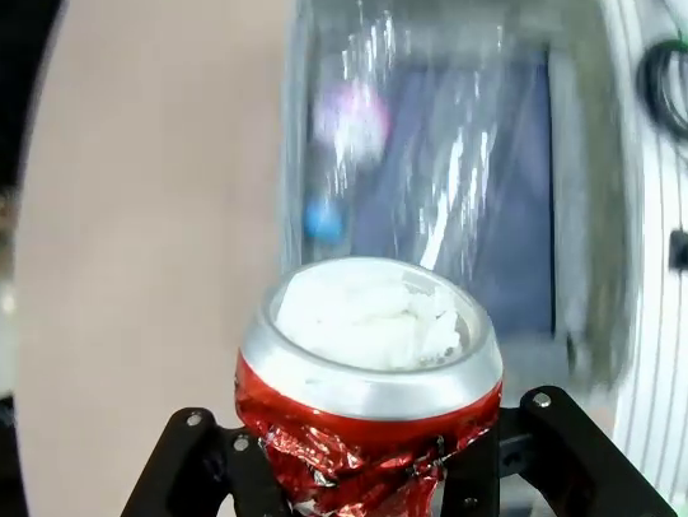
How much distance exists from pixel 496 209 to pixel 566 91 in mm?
118

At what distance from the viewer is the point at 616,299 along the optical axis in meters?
0.26

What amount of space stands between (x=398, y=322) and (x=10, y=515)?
37.06 inches

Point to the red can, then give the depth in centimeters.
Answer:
(369, 390), 9.6 centimeters

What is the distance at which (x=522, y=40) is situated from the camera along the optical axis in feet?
1.10

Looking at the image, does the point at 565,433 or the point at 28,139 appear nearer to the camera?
the point at 565,433

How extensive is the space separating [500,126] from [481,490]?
32.9 centimetres

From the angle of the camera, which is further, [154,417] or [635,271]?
[154,417]

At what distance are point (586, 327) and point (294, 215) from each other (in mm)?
227

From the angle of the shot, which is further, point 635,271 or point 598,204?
point 598,204

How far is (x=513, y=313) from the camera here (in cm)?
34.6

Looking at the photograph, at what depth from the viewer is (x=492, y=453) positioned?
0.319 feet

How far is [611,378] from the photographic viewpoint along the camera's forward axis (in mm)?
247

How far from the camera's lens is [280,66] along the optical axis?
0.38 meters

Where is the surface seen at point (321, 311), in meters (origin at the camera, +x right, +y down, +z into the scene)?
(-0.006, 0.013, 0.115)

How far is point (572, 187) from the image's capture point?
0.33 metres

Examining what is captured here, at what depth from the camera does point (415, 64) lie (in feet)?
1.20

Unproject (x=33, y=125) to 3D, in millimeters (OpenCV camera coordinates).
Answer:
(-339, -142, 407)
